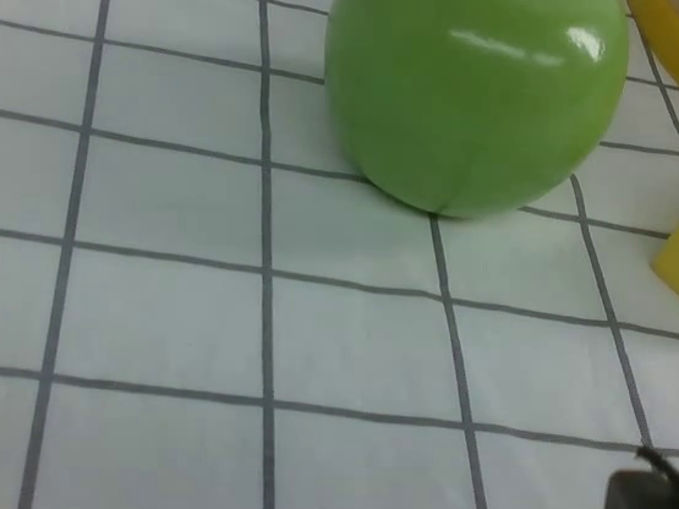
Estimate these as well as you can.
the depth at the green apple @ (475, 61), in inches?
Estimated at 10.4 in.
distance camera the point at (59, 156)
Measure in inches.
It's about 11.0 in away.
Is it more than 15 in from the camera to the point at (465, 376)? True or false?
false
